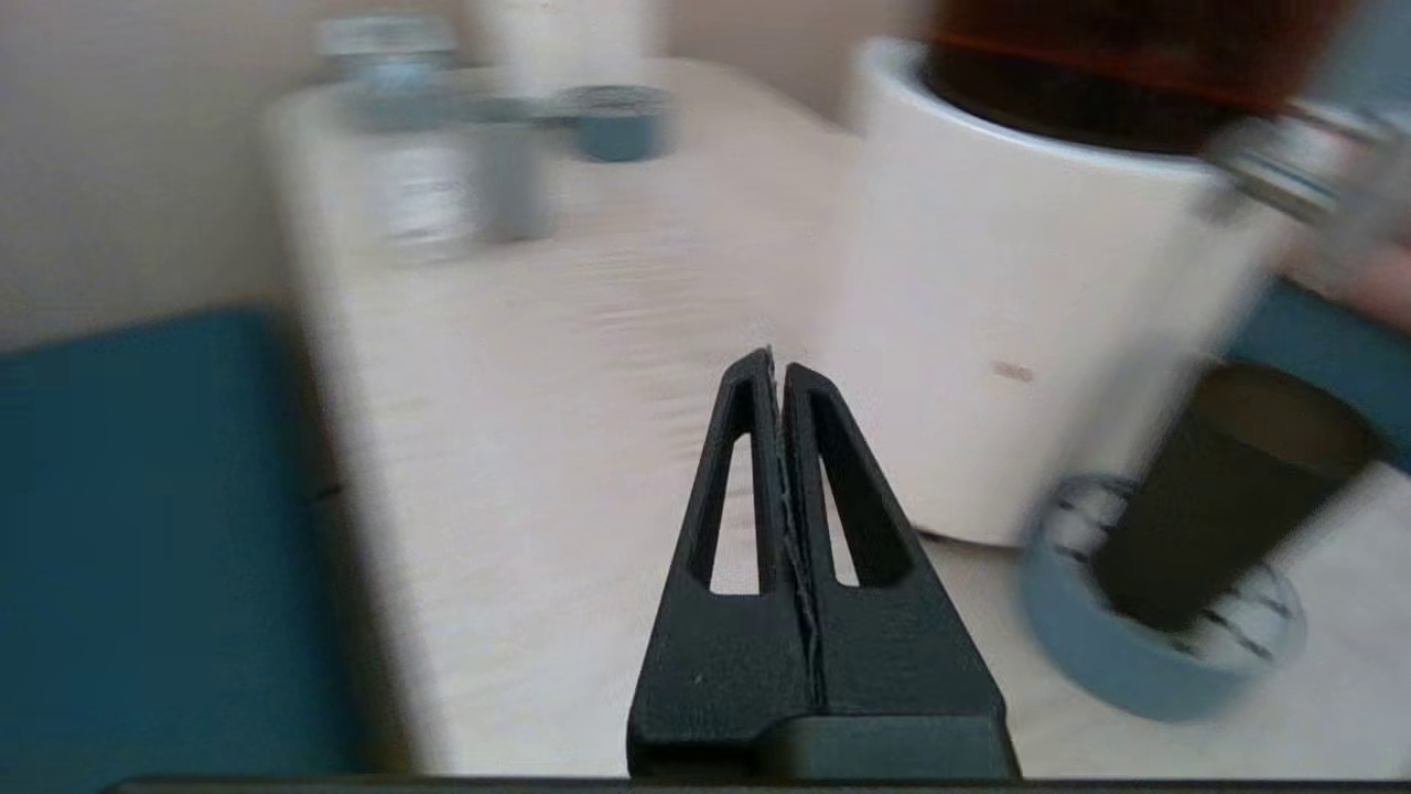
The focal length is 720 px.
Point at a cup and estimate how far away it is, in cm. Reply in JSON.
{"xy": [1213, 508], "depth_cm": 30.9}
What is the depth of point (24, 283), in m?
1.011
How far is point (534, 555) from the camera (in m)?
0.425
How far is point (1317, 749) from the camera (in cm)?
36.1
